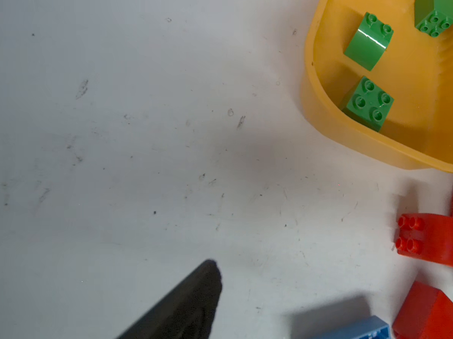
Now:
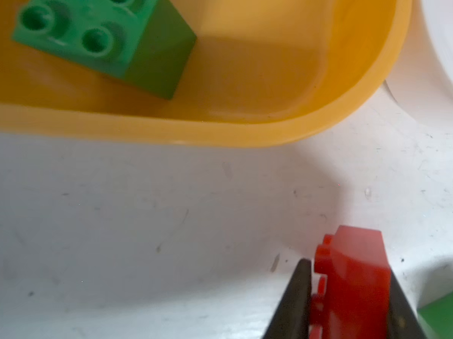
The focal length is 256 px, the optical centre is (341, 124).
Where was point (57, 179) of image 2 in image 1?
[304, 169]
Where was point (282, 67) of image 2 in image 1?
[408, 140]
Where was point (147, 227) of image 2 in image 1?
[339, 207]
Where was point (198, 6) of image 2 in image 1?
hidden
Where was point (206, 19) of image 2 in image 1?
hidden
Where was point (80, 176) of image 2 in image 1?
[314, 171]
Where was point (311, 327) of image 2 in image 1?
on the gripper
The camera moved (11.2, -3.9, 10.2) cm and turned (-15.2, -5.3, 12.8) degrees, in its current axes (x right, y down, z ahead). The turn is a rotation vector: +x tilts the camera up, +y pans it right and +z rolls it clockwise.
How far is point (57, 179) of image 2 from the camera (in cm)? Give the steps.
In image 1: (304, 169)
Lens distortion: small
Without the rotation = (304, 169) rotated by (15.2, 5.3, -12.8) degrees = (331, 105)
Disparity in x = 331 − 57 = 274 px
Pixels from centre = 331 − 341 = -10 px
Depth = (focal length × move right − pixels from centre × move ahead) ÷ disparity = (256 × 11.2 − (-10) × 10.2) ÷ 274 = (2867.2 − (-102)) ÷ 274 = 2969.2 ÷ 274 = 10.8 cm
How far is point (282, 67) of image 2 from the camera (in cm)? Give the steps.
In image 1: (408, 140)
Lens distortion: small
Without the rotation = (408, 140) rotated by (15.2, 5.3, -12.8) degrees = (430, 52)
Disparity in x = 430 − 282 = 148 px
Pixels from centre = 430 − 341 = 89 px
Depth = (focal length × move right − pixels from centre × move ahead) ÷ disparity = (256 × 11.2 − 89 × 10.2) ÷ 148 = (2867.2 − 907.8) ÷ 148 = 1959.4 ÷ 148 = 13.2 cm
